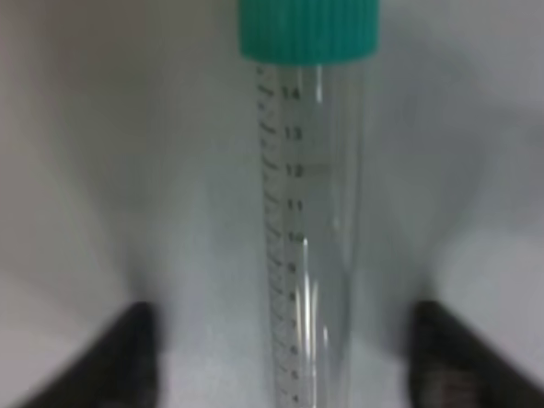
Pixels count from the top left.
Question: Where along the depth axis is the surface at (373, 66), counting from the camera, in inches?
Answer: About 4.3 inches

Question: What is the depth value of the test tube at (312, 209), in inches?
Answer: About 4.7 inches

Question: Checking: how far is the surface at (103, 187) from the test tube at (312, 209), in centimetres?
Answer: About 4.6 centimetres

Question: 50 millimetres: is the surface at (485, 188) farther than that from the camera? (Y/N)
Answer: Y

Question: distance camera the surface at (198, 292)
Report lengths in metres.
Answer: About 0.133 metres

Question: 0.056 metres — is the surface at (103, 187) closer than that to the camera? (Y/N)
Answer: N

